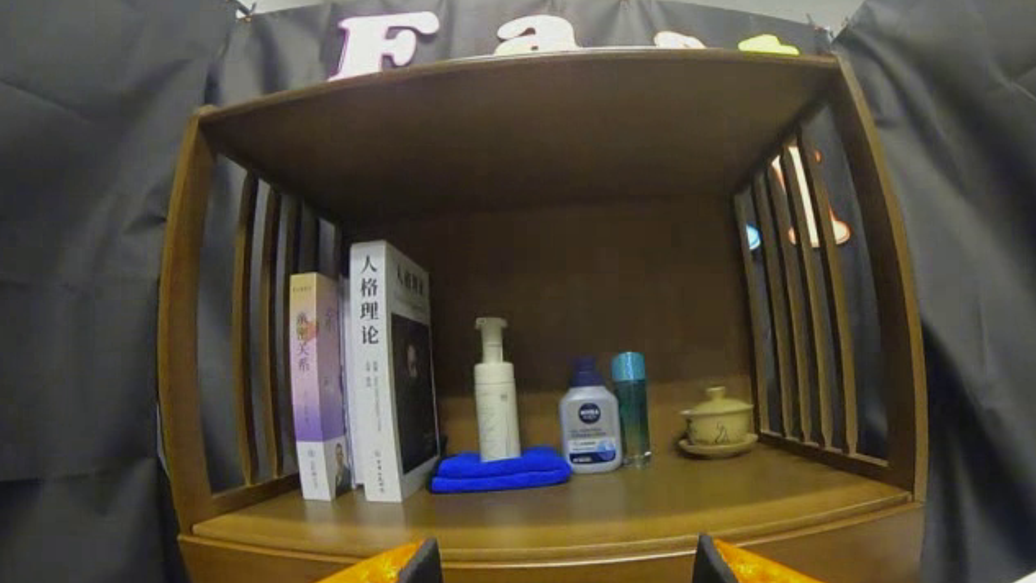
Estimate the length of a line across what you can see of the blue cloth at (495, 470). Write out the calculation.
Physical size ≈ 12.8 cm
Endpoints: (435, 476), (567, 463)
Size in the image = √((567 − 435)² + (476 − 463)²) = 133 px
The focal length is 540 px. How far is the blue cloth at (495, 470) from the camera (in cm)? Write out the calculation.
Depth = focal length × physical size / size in the image = 540 × 12.8 / 133 = 52.0 cm
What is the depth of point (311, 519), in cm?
36.7
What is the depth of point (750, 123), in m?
0.46
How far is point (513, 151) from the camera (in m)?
0.51
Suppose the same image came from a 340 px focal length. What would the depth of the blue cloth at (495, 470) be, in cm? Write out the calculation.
Depth = focal length × physical size / size in the image = 340 × 12.8 / 133 = 32.7 cm
